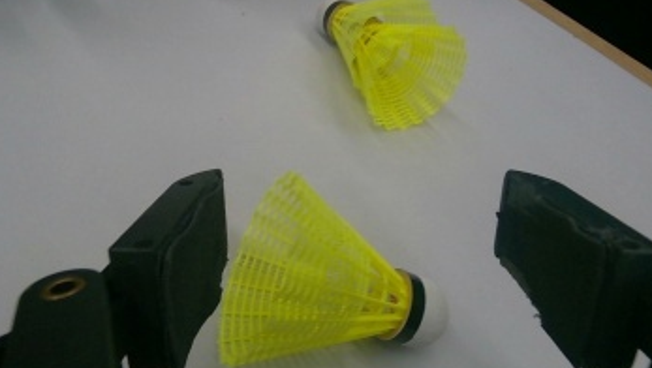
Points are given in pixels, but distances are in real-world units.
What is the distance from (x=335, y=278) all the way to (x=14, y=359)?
0.280 feet

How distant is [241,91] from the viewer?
0.232 meters

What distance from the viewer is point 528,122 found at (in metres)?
0.280

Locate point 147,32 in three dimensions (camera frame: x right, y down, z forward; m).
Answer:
(-0.109, -0.092, 0.244)

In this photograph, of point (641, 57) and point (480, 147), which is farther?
point (641, 57)

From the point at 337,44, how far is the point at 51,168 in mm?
190

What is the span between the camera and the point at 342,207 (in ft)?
0.649

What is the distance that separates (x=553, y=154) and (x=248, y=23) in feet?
0.722

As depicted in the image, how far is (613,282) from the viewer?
6.7 centimetres

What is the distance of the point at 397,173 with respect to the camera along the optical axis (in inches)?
8.67

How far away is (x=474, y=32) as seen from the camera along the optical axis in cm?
34.5

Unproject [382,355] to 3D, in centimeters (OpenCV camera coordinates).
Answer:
(2.2, 6.6, 15.9)

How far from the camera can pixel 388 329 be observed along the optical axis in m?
0.145

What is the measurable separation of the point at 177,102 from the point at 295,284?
0.137m

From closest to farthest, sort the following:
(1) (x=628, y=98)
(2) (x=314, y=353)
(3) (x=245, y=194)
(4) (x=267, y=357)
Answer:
(4) (x=267, y=357), (2) (x=314, y=353), (3) (x=245, y=194), (1) (x=628, y=98)

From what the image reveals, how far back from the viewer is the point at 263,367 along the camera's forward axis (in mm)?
147

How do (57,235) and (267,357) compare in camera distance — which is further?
(57,235)

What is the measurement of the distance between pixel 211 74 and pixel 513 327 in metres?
0.203

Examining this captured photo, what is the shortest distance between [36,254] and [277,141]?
0.114m

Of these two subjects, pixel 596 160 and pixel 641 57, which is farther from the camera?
pixel 641 57

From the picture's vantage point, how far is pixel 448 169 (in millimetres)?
232

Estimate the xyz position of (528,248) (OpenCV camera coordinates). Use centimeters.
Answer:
(4.3, 1.4, 8.7)

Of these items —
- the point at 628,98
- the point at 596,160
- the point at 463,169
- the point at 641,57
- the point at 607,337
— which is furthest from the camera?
the point at 641,57
